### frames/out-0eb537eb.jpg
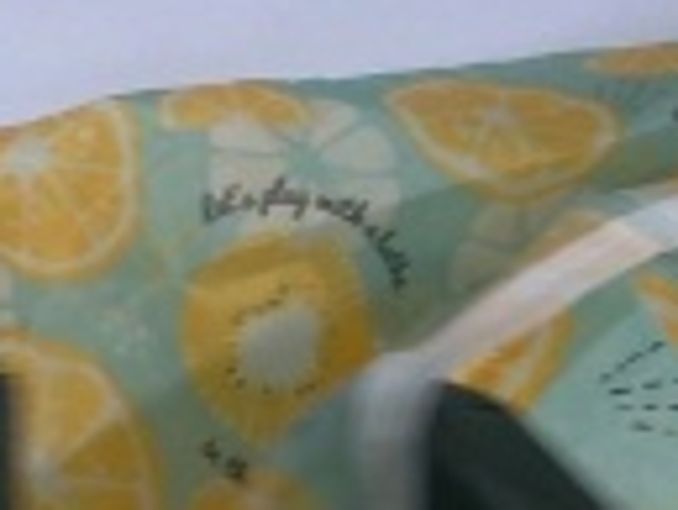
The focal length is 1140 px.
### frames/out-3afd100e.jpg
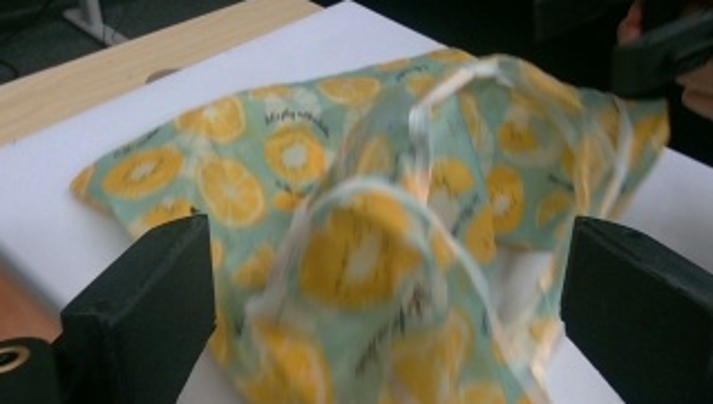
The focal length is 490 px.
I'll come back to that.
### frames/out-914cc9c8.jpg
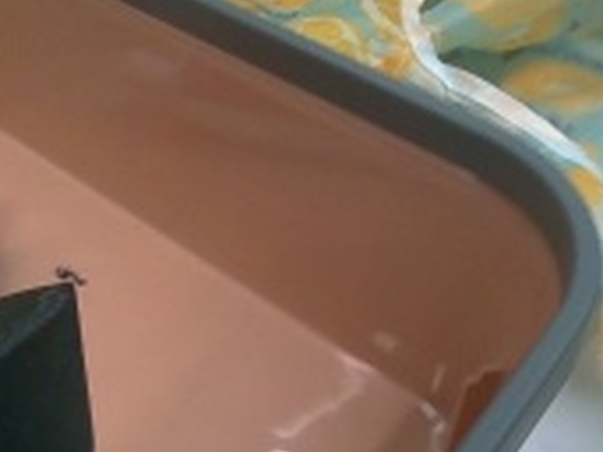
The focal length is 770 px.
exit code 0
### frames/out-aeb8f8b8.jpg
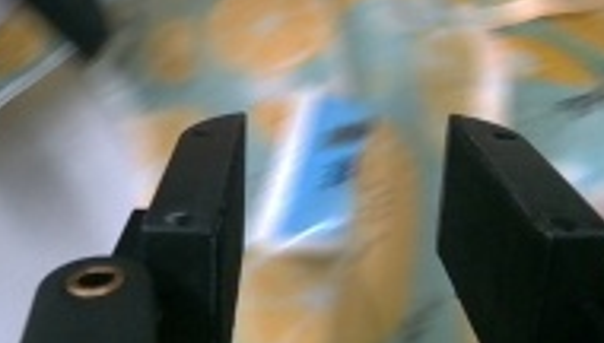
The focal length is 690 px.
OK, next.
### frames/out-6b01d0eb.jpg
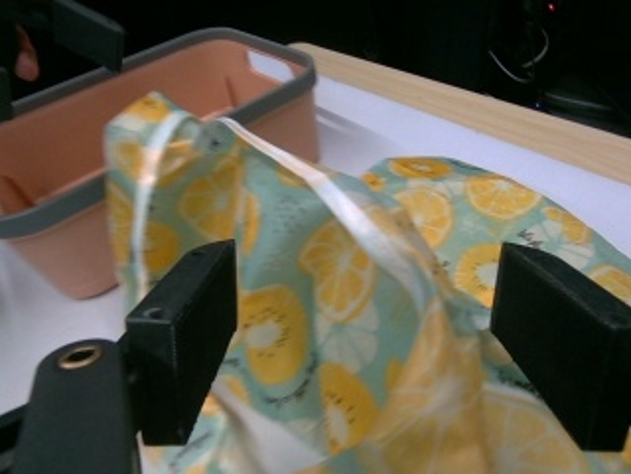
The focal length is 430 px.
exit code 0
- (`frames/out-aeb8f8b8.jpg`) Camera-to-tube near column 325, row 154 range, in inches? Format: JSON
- {"answer_in": 8.4}
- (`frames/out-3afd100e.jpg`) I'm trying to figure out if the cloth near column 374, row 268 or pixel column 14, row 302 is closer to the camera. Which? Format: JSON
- {"answer": "cloth near column 374, row 268"}
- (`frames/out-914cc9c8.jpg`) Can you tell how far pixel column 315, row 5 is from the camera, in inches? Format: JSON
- {"answer_in": 14.3}
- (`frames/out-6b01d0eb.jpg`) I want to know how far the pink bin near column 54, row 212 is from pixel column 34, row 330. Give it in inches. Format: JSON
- {"answer_in": 4.1}
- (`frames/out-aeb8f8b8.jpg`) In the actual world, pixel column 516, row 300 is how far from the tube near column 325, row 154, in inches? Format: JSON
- {"answer_in": 5.4}
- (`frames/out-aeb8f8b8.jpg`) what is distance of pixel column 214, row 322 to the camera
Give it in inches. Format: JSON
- {"answer_in": 3.0}
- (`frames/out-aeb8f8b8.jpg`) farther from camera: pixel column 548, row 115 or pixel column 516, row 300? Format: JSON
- {"answer": "pixel column 548, row 115"}
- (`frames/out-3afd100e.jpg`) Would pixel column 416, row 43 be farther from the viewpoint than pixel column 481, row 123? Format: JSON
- {"answer": true}
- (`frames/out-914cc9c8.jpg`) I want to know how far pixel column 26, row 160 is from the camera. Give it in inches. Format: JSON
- {"answer_in": 11.1}
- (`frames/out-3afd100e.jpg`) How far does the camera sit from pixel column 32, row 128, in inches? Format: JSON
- {"answer_in": 14.1}
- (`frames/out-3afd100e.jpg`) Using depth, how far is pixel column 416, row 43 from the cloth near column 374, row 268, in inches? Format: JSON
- {"answer_in": 16.7}
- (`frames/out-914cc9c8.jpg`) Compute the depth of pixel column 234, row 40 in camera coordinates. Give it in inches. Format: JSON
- {"answer_in": 7.5}
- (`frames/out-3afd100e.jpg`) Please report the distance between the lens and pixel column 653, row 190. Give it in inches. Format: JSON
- {"answer_in": 16.2}
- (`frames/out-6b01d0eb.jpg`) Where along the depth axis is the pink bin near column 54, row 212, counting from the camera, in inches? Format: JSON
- {"answer_in": 10.4}
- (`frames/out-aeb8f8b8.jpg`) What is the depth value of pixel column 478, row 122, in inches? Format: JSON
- {"answer_in": 3.8}
